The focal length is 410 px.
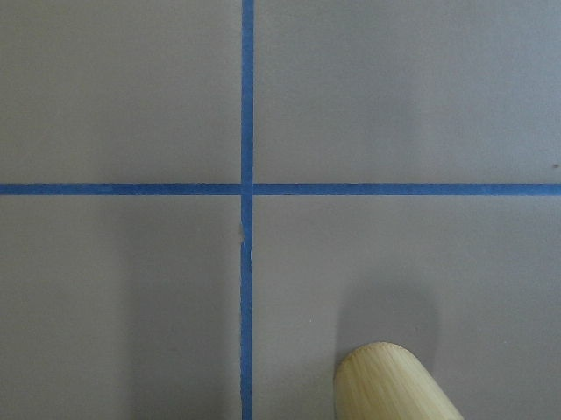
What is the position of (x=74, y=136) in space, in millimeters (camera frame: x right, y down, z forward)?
(-177, -62, 347)

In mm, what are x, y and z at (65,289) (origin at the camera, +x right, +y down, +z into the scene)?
(-187, 70, 351)

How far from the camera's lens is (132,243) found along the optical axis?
0.349 m

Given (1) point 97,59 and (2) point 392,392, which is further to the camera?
(1) point 97,59

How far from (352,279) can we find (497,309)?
0.415 feet

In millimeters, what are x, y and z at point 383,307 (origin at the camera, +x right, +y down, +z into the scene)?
(87, 85, 348)

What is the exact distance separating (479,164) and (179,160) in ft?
0.836

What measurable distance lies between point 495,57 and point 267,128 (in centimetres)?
20.1

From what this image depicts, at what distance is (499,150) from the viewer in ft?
1.126

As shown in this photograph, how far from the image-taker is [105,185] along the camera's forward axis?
34.7 centimetres

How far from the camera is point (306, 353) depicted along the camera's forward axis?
35.0cm

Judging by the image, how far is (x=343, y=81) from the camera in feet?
1.125

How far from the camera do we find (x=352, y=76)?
1.124ft

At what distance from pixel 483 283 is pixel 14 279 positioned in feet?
1.327

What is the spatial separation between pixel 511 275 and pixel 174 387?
1.002 feet

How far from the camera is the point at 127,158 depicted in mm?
347

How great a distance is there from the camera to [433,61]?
13.46 inches

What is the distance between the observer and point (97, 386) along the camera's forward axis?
353 mm

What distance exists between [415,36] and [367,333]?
0.256 metres

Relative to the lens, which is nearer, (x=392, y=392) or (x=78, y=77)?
(x=392, y=392)
